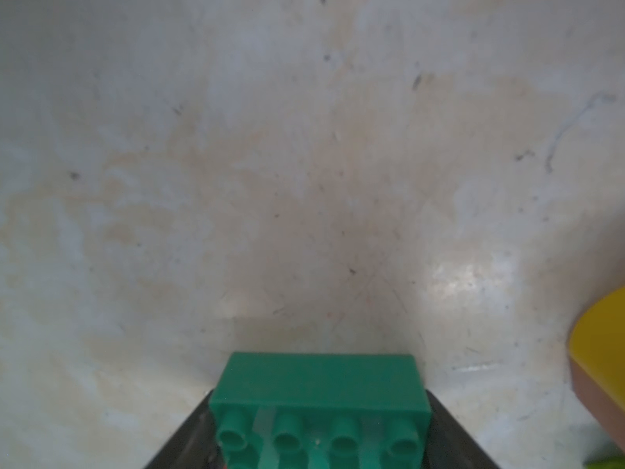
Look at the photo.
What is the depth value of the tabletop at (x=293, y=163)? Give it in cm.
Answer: 6 cm
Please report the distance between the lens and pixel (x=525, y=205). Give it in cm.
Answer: 6 cm
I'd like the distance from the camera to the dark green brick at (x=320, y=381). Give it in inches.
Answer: 3 in
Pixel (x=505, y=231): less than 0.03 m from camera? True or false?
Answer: false
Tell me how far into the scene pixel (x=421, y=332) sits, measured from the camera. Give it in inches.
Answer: 3 in
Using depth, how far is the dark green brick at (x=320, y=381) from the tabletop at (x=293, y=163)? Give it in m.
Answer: 0.06 m
